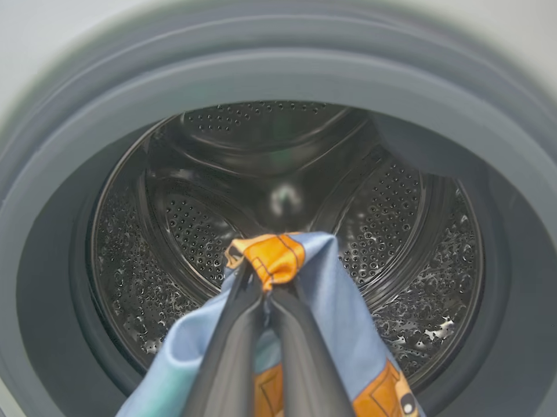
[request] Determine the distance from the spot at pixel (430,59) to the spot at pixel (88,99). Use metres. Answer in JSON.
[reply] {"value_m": 0.127}
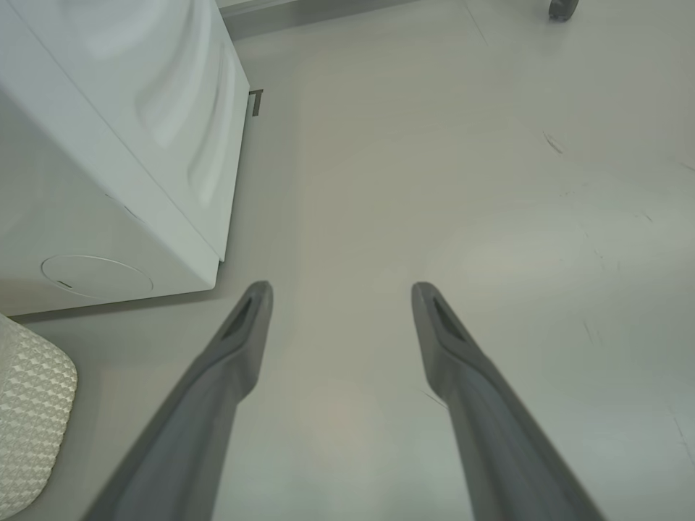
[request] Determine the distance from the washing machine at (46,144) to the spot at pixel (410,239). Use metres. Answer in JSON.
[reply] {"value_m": 0.392}
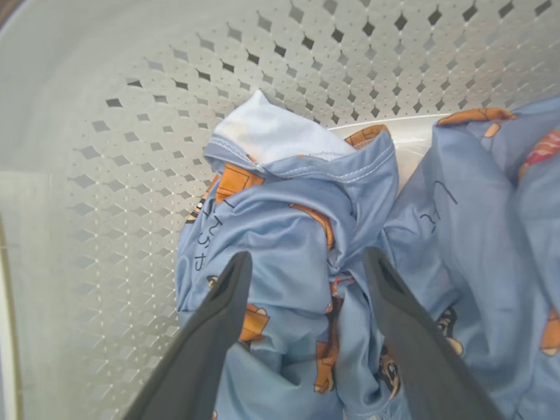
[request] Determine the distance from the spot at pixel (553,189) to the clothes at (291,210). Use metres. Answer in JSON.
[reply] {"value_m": 0.110}
